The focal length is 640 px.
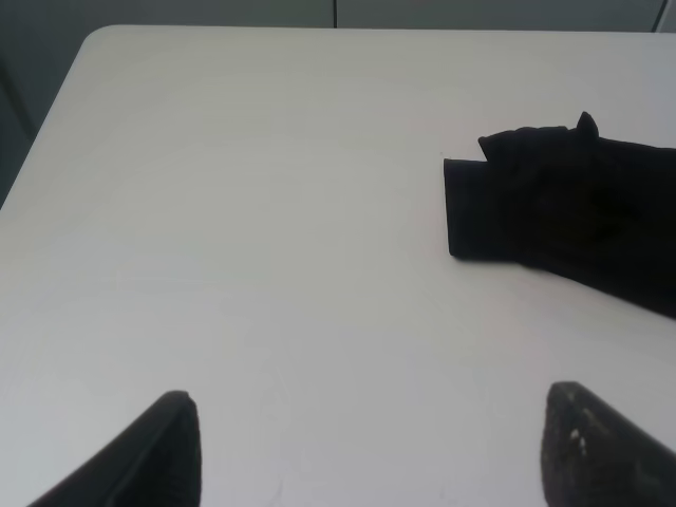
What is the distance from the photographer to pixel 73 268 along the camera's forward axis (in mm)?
476

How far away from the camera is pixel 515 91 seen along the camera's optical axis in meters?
0.61

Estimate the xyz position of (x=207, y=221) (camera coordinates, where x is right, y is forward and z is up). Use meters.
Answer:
(-0.102, 0.507, 0.023)

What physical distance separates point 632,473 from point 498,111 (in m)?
0.55

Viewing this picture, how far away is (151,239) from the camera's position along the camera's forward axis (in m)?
0.49

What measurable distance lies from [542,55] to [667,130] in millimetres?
146

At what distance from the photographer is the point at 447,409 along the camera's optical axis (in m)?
0.41

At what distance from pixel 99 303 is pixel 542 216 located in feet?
1.07

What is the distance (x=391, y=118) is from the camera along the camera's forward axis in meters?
0.59

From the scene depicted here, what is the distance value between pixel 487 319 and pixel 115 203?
304 mm

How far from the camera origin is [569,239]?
470 millimetres

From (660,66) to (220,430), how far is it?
0.55 m

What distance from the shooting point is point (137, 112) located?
59.5 cm

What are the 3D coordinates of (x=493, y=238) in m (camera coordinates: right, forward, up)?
(0.117, 0.482, 0.009)

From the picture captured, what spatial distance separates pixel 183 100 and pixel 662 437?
476 mm

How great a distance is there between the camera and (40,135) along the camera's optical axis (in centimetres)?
57.3

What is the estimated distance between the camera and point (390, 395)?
411 mm

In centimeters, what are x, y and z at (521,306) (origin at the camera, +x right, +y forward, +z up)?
(13.0, 45.5, -4.0)

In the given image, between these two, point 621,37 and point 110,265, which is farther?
point 621,37

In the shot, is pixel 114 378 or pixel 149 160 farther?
pixel 149 160
